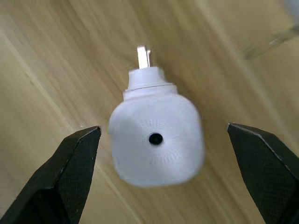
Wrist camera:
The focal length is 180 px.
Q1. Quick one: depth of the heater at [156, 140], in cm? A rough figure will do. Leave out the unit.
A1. 10

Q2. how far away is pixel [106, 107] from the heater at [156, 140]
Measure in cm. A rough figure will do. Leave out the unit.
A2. 5

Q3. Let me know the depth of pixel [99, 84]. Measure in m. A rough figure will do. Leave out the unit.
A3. 0.13

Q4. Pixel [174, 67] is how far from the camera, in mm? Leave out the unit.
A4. 129

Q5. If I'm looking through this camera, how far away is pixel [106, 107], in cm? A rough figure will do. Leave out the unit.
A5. 13

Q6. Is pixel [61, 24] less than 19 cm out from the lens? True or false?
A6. true

